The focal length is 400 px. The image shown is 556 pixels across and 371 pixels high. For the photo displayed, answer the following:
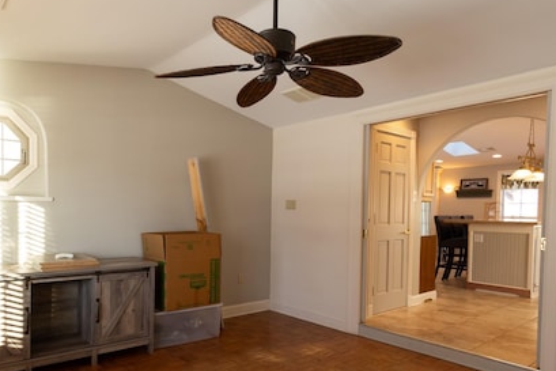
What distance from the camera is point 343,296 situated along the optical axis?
443 centimetres

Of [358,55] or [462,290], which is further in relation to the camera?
[462,290]

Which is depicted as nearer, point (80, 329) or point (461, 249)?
point (80, 329)

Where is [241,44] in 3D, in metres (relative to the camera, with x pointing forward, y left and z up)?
(2.08, 0.19, 0.69)

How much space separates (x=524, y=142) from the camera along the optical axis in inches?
367

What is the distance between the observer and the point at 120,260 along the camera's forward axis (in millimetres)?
3627

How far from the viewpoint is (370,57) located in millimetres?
2208

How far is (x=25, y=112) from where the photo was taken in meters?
3.40

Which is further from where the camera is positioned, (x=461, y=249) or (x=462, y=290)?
(x=461, y=249)

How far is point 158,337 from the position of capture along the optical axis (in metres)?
3.60

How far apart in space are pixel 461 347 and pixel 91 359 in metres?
3.26

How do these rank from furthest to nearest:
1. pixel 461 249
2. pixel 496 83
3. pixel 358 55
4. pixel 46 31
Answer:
pixel 461 249
pixel 496 83
pixel 46 31
pixel 358 55

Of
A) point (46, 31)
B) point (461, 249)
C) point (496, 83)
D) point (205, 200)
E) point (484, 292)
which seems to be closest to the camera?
point (46, 31)

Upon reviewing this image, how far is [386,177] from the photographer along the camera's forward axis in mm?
5012

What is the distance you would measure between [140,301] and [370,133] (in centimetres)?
286

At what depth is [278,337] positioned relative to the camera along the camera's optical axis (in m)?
4.05

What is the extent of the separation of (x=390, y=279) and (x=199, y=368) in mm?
2796

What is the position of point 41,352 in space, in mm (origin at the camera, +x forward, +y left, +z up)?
(2872, 1867, -1318)

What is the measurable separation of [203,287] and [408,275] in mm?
2799

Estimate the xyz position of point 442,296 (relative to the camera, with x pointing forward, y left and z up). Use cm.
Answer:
(610, -236, -164)

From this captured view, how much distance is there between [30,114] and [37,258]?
1283 millimetres

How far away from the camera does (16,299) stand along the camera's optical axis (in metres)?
2.72

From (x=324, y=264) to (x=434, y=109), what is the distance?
6.33 feet
